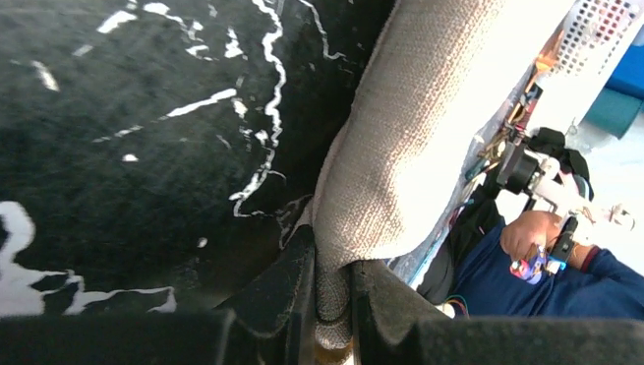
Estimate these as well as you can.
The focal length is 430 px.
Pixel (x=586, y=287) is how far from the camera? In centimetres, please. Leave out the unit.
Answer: 100.8
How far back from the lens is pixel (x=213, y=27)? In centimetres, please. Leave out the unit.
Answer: 8.0
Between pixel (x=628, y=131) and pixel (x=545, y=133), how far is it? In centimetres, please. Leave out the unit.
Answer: 57.4
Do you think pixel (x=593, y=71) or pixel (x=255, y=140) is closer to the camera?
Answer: pixel (x=255, y=140)
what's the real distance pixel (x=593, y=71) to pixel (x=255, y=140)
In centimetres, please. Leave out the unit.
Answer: 77.4
